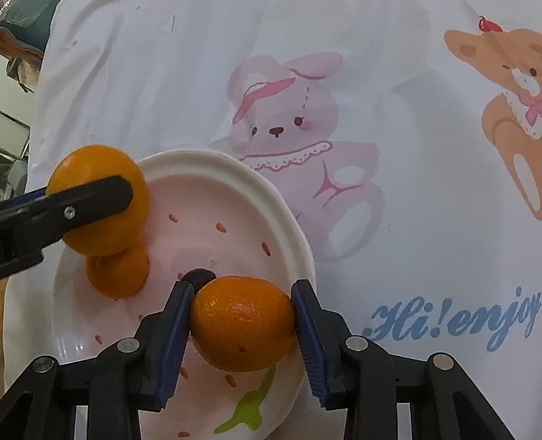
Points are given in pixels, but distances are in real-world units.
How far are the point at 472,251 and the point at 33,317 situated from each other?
32.5 centimetres

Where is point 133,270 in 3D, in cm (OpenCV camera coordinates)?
(-8.7, 3.3, 17.3)

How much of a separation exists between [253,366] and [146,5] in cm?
45.5

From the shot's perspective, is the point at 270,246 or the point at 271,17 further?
the point at 271,17

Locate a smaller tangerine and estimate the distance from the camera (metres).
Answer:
(242, 322), 0.099 metres

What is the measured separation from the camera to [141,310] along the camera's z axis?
183 millimetres

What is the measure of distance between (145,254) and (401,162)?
166mm

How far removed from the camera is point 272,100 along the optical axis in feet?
0.606

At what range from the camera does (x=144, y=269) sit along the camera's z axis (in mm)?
181

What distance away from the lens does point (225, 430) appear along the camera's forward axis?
124 mm

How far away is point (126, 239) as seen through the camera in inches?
5.87

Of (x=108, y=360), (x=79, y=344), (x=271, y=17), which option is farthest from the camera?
(x=271, y=17)

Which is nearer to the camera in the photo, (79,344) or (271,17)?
(79,344)

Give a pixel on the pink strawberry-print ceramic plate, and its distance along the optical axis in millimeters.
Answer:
(278, 202), 148 millimeters

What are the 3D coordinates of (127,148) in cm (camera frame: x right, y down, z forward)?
(-12.1, -6.1, 22.8)

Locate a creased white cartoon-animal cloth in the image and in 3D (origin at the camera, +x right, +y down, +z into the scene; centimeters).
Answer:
(423, 231), at (7.0, 0.5, 12.3)

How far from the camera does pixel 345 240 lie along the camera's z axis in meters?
0.142

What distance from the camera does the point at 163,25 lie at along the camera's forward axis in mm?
272

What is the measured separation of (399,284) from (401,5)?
19.2cm

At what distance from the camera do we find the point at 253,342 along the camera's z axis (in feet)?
0.323
